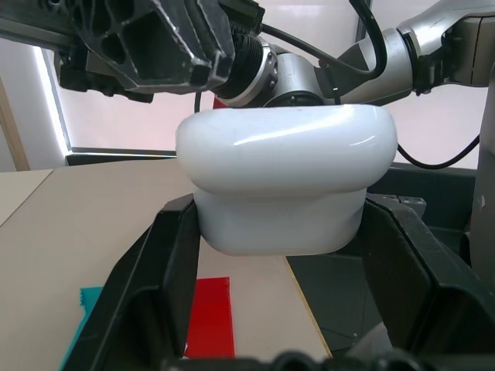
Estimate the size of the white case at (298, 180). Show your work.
True size ≈ 4.6 cm
Endpoints: (193, 184), (380, 178)
Apparent size = sqrt((380 - 193)^2 + (184 - 178)^2) = 187 px
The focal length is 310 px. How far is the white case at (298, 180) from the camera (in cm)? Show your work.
Distance from the camera = focal length * true size / apparent size = 310 * 4.6 / 187 = 7.6 cm
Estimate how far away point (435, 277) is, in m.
0.059
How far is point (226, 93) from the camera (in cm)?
24.7
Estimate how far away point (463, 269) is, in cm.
6.1
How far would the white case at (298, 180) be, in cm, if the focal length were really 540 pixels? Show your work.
Distance from the camera = focal length * true size / apparent size = 540 * 4.6 / 187 = 13.3 cm
